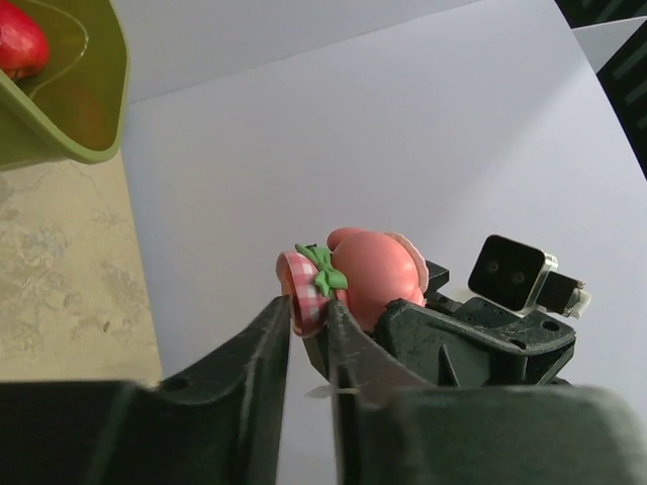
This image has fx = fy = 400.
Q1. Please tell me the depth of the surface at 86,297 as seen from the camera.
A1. I'd say 527 mm.

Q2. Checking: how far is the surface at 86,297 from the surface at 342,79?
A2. I get 611 mm.

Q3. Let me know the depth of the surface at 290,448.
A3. 685 mm, roughly.

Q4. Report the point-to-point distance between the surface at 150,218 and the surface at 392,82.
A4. Around 557 mm, point to point.

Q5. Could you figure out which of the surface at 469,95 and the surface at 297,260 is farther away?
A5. The surface at 469,95, it's more distant.

